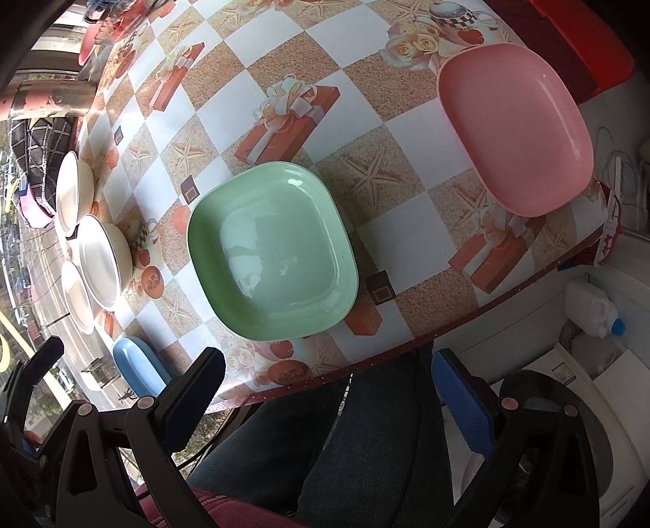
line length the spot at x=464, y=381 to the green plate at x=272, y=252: 18.5 centimeters
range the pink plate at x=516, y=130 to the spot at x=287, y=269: 24.7 centimeters
